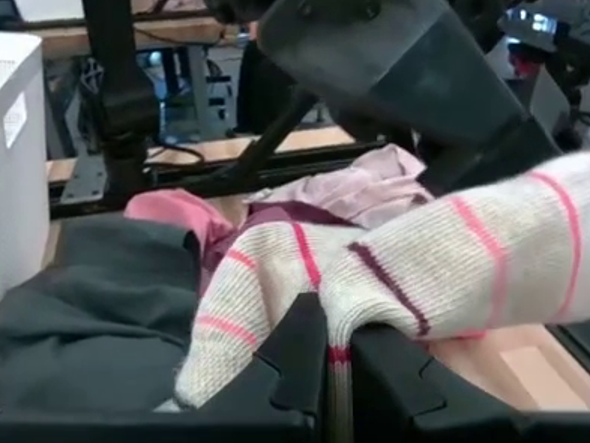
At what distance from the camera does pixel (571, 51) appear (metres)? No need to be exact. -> About 0.64 m.
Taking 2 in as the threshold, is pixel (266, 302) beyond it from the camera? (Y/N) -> Y.
